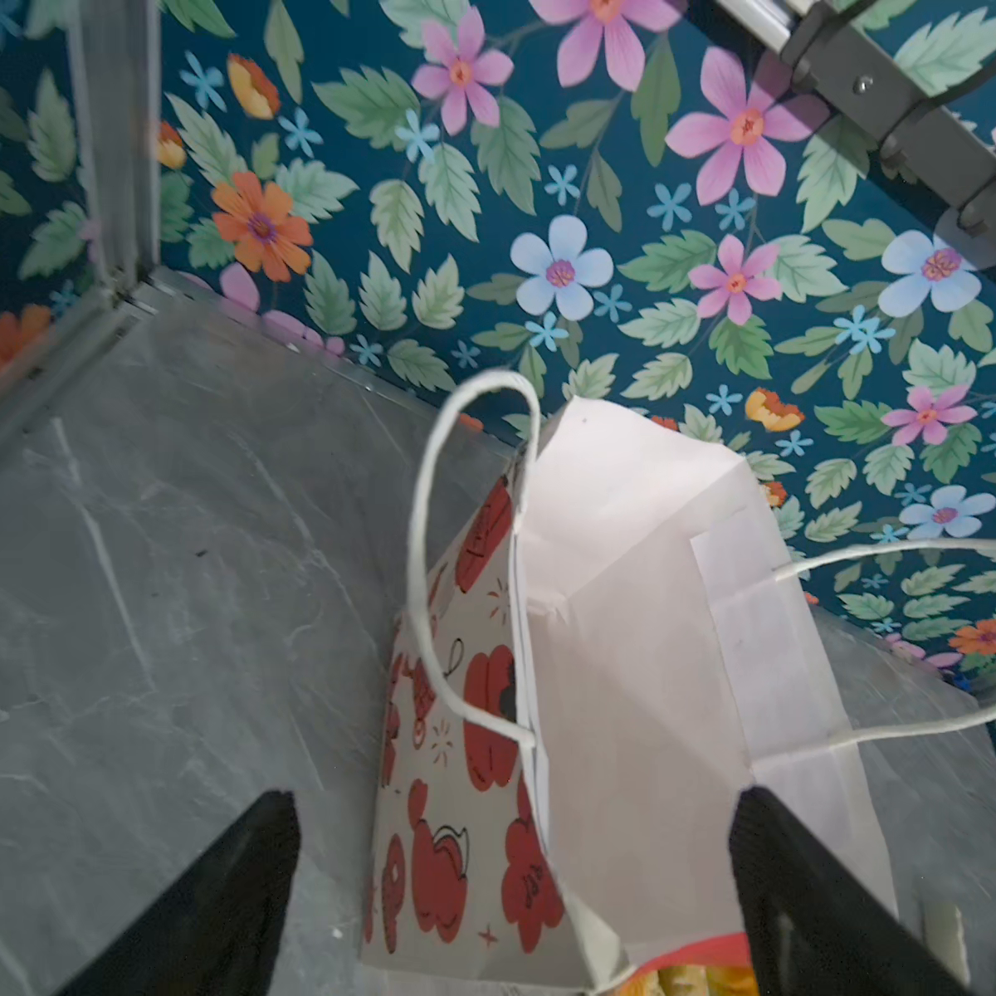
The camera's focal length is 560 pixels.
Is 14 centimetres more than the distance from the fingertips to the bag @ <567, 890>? yep
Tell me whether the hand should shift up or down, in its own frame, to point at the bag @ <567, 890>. down
